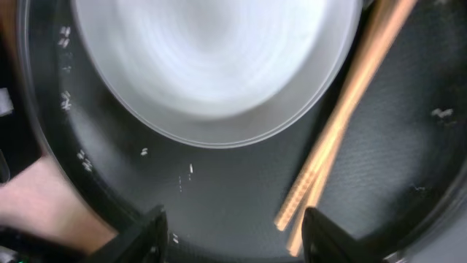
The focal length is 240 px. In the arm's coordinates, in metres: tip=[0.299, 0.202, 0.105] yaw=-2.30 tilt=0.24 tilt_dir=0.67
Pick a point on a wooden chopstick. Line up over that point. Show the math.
Wooden chopstick: at (391, 11)
Spot straight below the gripper: (261, 133)
Offset right in the picture: about 0.072 m
Offset up in the picture: about 0.082 m
Picture right, in the arm's axes = (cos(yaw), sin(yaw)) = (cos(-2.30), sin(-2.30)) = (-0.666, -0.746)
Picture up, in the arm's axes = (-sin(yaw), cos(yaw)) = (0.746, -0.666)
Move = offset right * picture right + offset up * picture up = 0.072 * (-0.666, -0.746) + 0.082 * (0.746, -0.666) = (0.013, -0.108) m
New position = tip + move = (0.299, 0.202) + (0.013, -0.108) = (0.312, 0.094) m
Length of the move = sqrt(0.013^2 + (-0.108)^2) = 0.109 m
Lined up before the move (within 0.02 m)? 0.109 >= 0.02, so no
